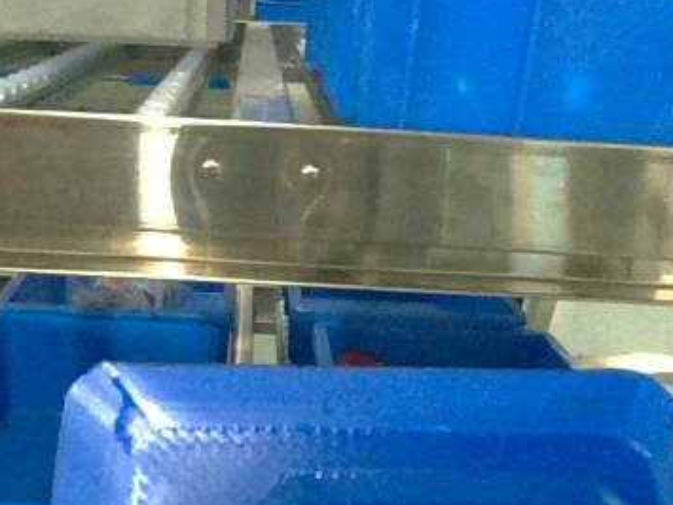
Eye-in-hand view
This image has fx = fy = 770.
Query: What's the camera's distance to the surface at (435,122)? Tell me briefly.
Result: The estimated depth of the surface at (435,122) from the camera is 17.8 in.
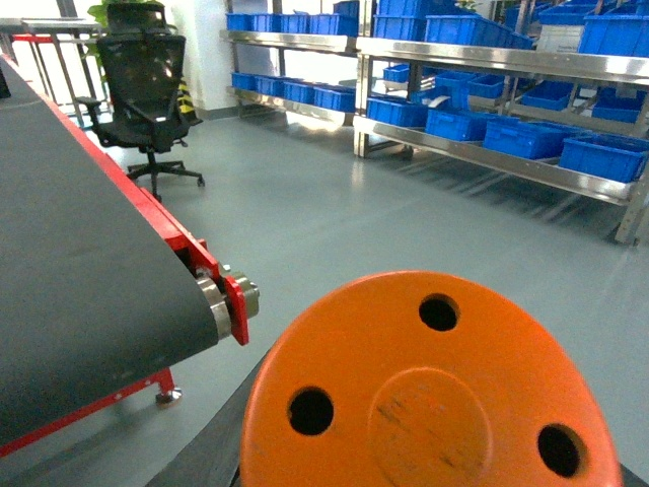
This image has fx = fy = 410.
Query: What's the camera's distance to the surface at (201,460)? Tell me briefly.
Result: The estimated depth of the surface at (201,460) from the camera is 2.8 in.
